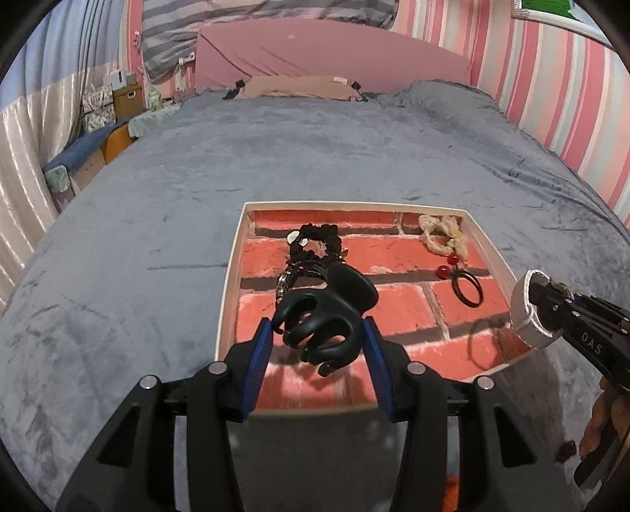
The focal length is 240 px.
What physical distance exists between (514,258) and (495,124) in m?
1.027

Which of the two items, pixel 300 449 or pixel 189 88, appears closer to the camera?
pixel 300 449

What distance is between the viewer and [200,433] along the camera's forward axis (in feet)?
0.142

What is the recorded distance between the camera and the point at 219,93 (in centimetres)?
105.6

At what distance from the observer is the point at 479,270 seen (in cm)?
28.2

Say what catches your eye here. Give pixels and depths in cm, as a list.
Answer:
- tray (230, 275): 21.5 cm

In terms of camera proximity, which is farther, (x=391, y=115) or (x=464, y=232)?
(x=391, y=115)

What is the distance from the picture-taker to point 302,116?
0.720 m

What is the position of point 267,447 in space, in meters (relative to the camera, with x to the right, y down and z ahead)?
(-0.036, 0.140, 0.137)

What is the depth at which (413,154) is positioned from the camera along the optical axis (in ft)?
1.844

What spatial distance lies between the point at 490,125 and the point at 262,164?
1.012m

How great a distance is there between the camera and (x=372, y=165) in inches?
18.61

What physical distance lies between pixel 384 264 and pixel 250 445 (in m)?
0.234

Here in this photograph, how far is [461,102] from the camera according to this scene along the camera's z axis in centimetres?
99.1

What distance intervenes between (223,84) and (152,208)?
141.3 cm

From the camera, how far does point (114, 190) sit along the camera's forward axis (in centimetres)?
36.6

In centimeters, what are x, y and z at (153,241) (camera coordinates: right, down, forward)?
(-22.0, -2.3, 27.3)
